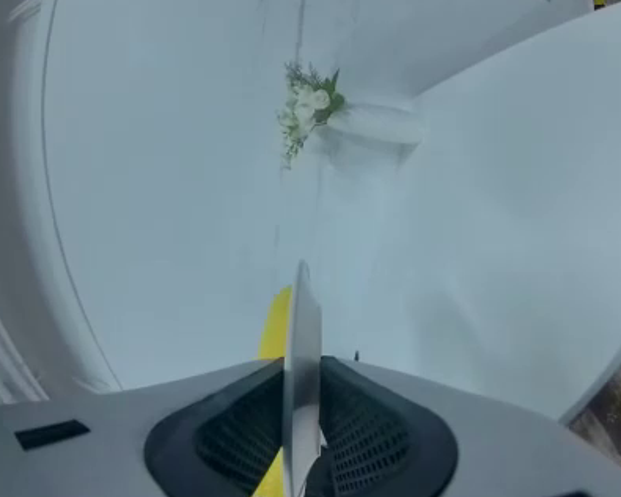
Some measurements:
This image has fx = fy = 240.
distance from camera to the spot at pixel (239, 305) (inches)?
~34 in

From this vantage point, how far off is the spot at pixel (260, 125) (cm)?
~62 cm

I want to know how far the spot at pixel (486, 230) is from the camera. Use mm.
~247 mm

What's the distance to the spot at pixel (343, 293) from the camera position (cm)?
~81 cm

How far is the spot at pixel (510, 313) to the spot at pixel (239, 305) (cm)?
~84 cm

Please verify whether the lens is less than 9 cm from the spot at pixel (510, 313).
No

